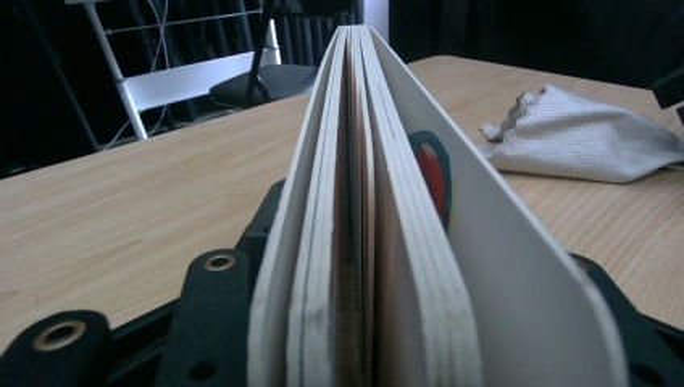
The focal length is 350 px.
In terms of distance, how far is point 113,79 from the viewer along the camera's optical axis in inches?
60.81

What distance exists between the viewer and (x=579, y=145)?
266 millimetres

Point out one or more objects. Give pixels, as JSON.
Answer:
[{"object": "book", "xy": [379, 234]}]

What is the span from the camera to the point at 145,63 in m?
1.704

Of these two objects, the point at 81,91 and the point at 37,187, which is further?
the point at 81,91

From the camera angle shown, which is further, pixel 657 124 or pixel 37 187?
pixel 37 187

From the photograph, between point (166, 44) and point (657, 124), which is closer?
point (657, 124)

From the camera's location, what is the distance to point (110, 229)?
26.0 centimetres

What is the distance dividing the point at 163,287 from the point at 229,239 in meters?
0.051

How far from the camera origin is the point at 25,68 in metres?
1.237

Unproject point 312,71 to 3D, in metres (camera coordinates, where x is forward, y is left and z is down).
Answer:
(1.241, 0.101, -0.434)

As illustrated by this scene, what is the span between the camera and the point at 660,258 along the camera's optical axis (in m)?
0.200

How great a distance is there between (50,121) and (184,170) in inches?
57.16

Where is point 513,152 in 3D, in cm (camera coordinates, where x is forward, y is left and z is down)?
(27.4, -13.6, -3.3)

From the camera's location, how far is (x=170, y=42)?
1.743 meters

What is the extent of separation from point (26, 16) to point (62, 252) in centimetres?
134.6

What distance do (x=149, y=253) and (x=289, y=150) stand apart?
164 millimetres

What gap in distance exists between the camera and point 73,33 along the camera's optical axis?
1.371 meters
